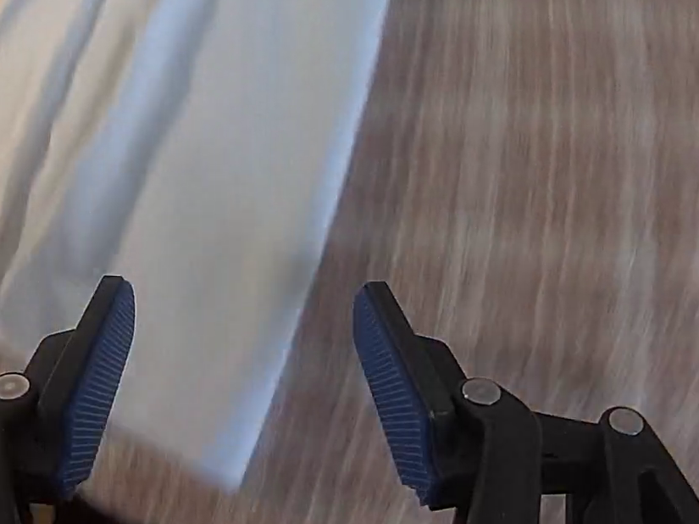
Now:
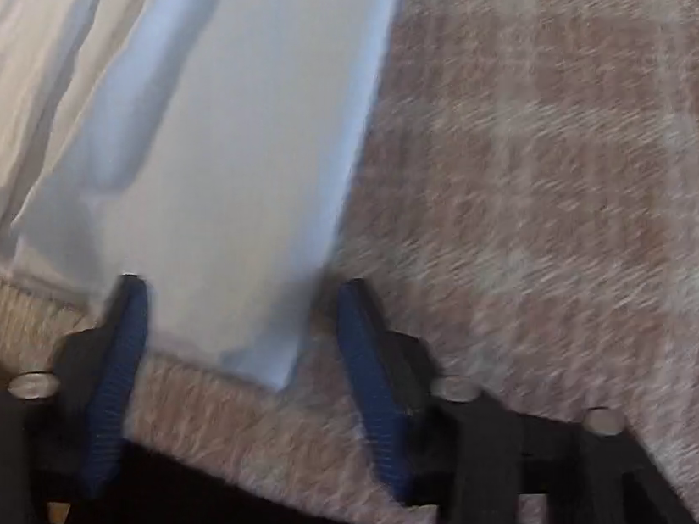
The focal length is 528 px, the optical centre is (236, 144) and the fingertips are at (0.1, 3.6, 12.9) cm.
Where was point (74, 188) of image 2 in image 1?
[51, 271]
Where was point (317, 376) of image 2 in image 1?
[271, 470]
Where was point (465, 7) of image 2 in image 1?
[437, 105]
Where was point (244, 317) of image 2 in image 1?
[211, 411]
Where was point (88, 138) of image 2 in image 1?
[65, 219]
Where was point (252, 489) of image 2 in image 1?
out of view
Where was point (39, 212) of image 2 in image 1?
[18, 292]
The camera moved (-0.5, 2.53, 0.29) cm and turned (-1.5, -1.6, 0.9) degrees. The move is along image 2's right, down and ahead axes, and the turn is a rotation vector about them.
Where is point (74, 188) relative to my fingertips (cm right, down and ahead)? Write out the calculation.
Match in image 1: (51, 271)
Lens distortion: too large to triangulate
Depth by eye ≈ 17.6 cm
Right of the camera ≈ -5.6 cm
Down from the camera ≈ 1.5 cm
From the fingertips = (right, down, depth) − fingertips = (-5.6, 1.5, 17.6) − (0.1, 3.6, 12.9) = (-5.7, -2.1, 4.7) cm
If I closed now, would that point be between the fingertips? no
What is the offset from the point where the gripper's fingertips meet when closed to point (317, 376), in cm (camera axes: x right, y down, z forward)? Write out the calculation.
Match in image 1: (271, 470)
Lens distortion: too large to triangulate
Depth by eye ≈ 11.9 cm
Right of the camera ≈ 2.0 cm
Down from the camera ≈ 5.7 cm
From the fingertips = (right, down, depth) − fingertips = (2.0, 5.7, 11.9) − (0.1, 3.6, 12.9) = (1.9, 2.1, -1.0) cm
If I closed now, would that point be between the fingertips? maybe
